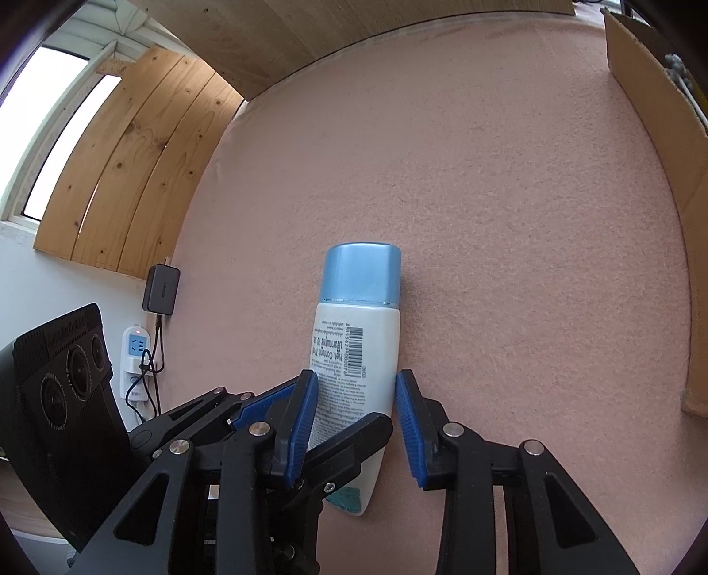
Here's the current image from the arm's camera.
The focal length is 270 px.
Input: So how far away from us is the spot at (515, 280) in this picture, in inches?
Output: About 4.4 in
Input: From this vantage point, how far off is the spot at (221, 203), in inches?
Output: About 11.6 in
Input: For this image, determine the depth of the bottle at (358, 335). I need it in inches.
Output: About 4.6 in
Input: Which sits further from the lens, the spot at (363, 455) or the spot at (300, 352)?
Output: The spot at (300, 352)
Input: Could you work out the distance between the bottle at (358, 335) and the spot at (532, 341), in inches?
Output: About 3.1 in
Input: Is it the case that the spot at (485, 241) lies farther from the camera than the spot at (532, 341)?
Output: Yes
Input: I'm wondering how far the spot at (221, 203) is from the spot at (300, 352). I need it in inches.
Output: About 9.4 in
